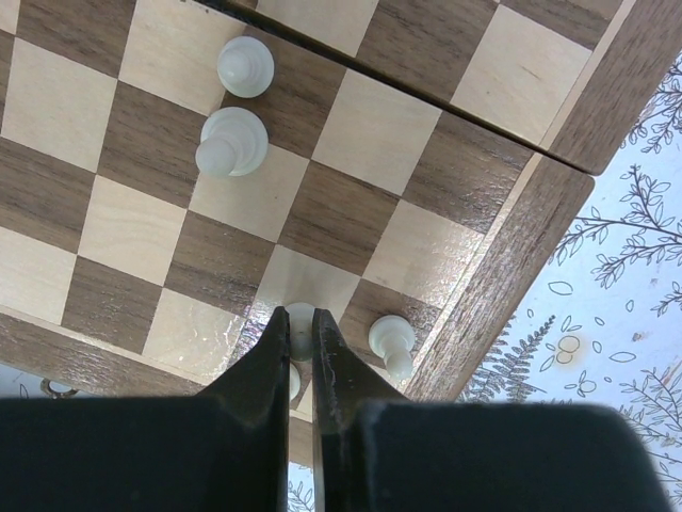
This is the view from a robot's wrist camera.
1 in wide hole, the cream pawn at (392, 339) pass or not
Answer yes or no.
yes
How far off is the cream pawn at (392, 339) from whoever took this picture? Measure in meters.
Looks like 0.154 m.
